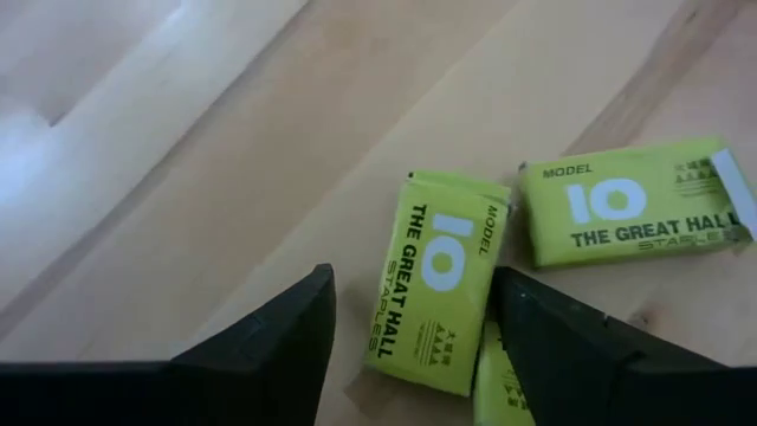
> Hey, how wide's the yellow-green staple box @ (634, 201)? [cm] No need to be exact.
About 3 centimetres.
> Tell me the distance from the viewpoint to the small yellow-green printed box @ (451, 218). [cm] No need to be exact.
About 10 centimetres.
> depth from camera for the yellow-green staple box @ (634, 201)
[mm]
About 100 millimetres.
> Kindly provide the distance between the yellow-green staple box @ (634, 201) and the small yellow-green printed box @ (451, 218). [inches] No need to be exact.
About 2 inches.
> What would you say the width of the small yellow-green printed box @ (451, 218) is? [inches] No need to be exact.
About 1 inch.
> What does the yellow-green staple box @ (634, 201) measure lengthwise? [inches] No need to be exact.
About 2 inches.
